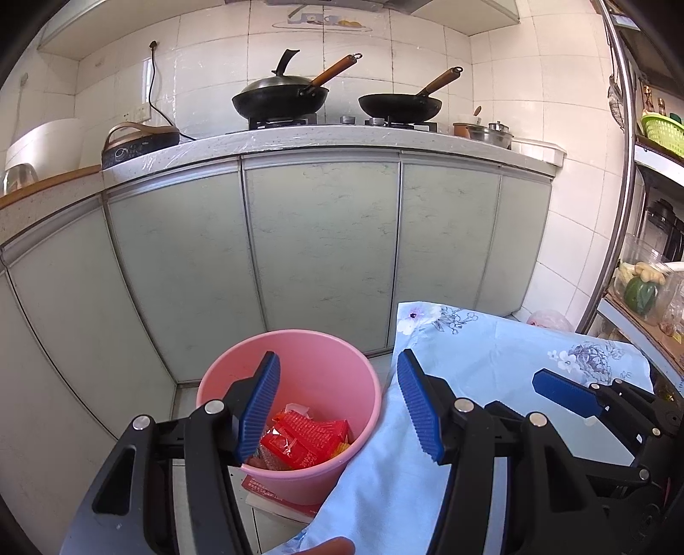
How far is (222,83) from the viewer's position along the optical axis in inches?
30.00

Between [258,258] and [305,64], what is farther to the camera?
[305,64]

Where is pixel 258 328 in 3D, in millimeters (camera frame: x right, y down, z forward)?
(-237, 111, 738)

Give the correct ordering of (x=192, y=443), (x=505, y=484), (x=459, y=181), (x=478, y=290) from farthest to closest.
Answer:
(x=478, y=290)
(x=459, y=181)
(x=505, y=484)
(x=192, y=443)

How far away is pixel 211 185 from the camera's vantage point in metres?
0.513

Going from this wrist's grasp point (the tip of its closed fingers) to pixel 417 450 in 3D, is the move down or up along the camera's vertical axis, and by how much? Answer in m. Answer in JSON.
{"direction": "down", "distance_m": 0.128}

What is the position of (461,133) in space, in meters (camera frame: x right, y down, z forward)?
(0.587, -0.759, 1.016)

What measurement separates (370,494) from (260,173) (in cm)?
60.5

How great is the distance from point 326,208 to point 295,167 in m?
0.129

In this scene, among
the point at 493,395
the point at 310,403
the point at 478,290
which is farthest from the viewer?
the point at 478,290

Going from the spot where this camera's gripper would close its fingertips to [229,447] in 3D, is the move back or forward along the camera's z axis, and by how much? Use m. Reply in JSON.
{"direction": "back", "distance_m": 0.067}

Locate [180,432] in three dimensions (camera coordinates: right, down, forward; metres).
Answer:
(-0.054, 0.048, 0.067)

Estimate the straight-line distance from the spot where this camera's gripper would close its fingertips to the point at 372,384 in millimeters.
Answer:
190

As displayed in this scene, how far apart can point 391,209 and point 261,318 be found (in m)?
0.467

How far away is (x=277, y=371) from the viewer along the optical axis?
116mm

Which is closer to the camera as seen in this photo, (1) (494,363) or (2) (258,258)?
(1) (494,363)

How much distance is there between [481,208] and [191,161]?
2.734 ft

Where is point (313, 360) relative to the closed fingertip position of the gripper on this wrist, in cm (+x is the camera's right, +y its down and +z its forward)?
(-4.0, 7.1, 25.9)

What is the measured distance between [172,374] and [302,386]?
61.1cm

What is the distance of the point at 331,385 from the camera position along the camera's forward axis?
397 mm

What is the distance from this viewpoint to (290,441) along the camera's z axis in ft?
1.035

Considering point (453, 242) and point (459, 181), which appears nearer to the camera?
point (459, 181)

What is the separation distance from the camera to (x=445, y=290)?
0.874 m

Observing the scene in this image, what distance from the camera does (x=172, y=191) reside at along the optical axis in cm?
48.6

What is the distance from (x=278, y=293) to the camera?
2.306 feet

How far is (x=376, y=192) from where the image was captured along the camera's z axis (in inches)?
25.03

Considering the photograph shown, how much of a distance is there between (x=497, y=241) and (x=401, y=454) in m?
0.873
